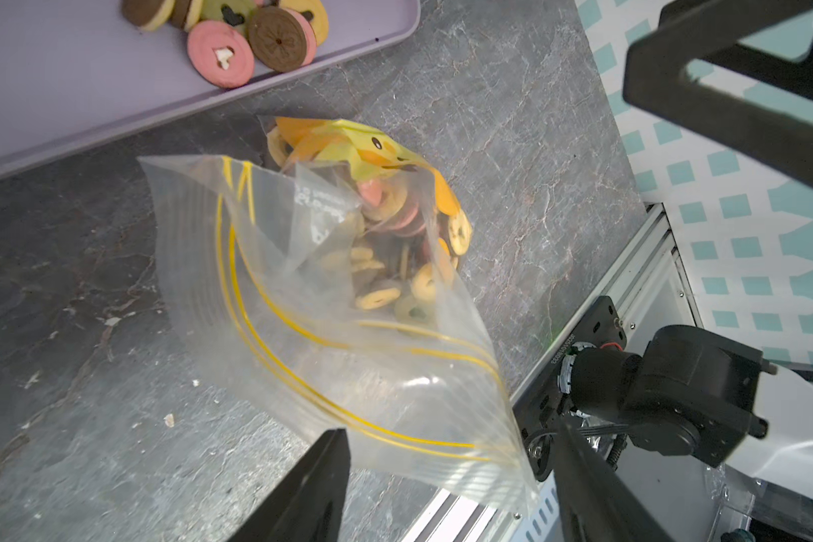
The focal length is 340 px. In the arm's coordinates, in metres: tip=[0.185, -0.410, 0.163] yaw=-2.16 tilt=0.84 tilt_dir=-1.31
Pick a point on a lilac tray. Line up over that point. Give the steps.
Lilac tray: at (70, 80)
Going straight down, the gripper lands at: (310, 369)
Offset right in the picture: about -0.117 m
Offset up in the picture: about 0.138 m
Picture right, in the arm's axes = (cos(yaw), sin(yaw)) = (cos(-2.16), sin(-2.16)) = (-0.556, -0.831)
Picture up, in the arm's axes = (-sin(yaw), cos(yaw)) = (0.831, -0.556)
Move = offset right * picture right + offset up * picture up = -0.117 * (-0.556, -0.831) + 0.138 * (0.831, -0.556) = (0.180, 0.020) m
Goal = tip + move = (0.185, -0.410) + (0.180, 0.020) = (0.365, -0.390) m
Length of the move = sqrt(0.180^2 + 0.020^2) = 0.181 m
Lined up before moving (within 0.02 m)? 0.181 >= 0.02, so no
